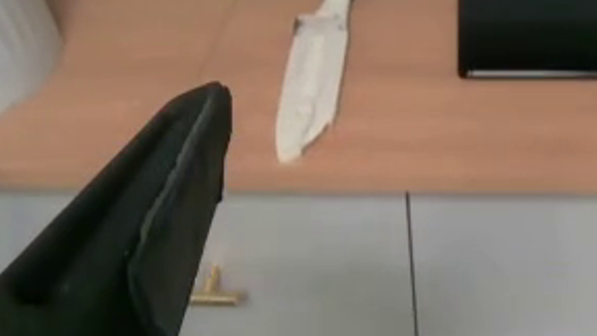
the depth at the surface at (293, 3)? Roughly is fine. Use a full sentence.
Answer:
From where the picture was taken, the surface at (293, 3) is about 58 cm away.
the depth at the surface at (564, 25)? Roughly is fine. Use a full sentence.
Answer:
From where the picture was taken, the surface at (564, 25) is about 51 cm away.
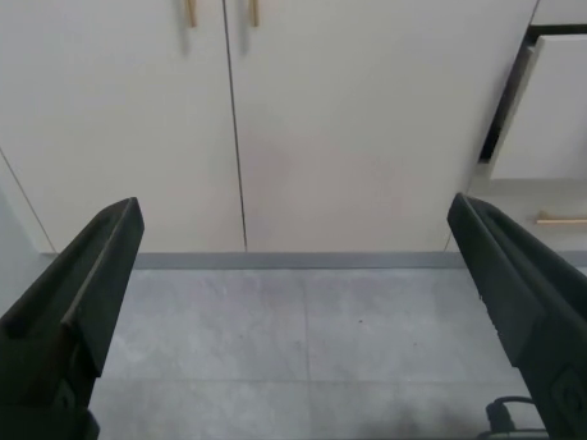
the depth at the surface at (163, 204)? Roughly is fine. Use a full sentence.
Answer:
From where the picture was taken, the surface at (163, 204) is about 78 cm away.
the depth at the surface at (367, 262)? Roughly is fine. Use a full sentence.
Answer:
From where the picture was taken, the surface at (367, 262) is about 100 cm away.
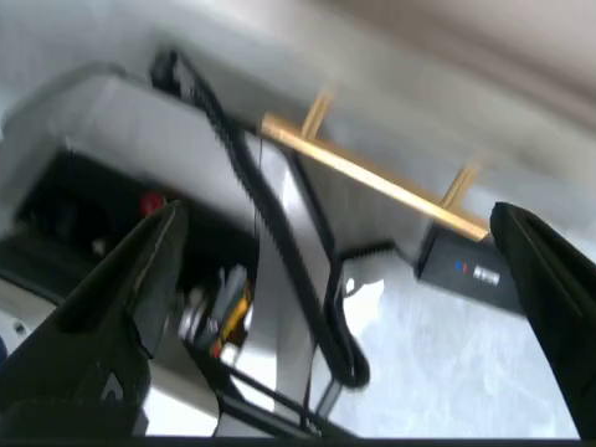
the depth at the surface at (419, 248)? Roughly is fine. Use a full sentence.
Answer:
From where the picture was taken, the surface at (419, 248) is about 68 cm away.
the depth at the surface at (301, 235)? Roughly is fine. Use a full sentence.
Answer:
From where the picture was taken, the surface at (301, 235) is about 46 cm away.
